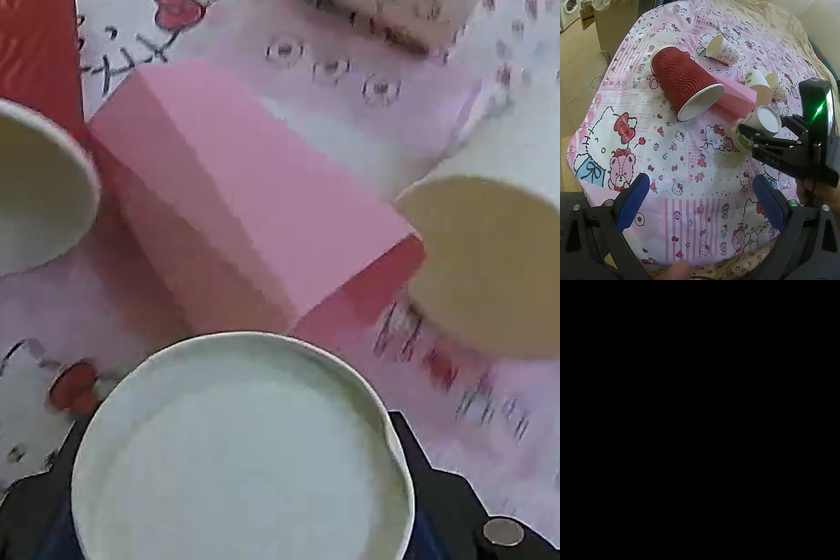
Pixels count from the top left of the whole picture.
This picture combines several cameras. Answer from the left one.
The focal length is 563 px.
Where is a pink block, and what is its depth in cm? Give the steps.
Location: (254, 197)
Opposite edges: (173, 293), (299, 138)
Apparent size = sqrt((299 - 173)**2 + (293 - 138)**2) = 200 px
Physical size ~ 5.2 cm
Depth = focal length * physical size / apparent size = 563 * 5.2 / 200 = 14.6 cm
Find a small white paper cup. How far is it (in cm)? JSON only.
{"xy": [245, 498], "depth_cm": 8.2}
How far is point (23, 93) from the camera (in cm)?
12.5
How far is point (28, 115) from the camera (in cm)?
12.0
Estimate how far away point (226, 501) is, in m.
0.082
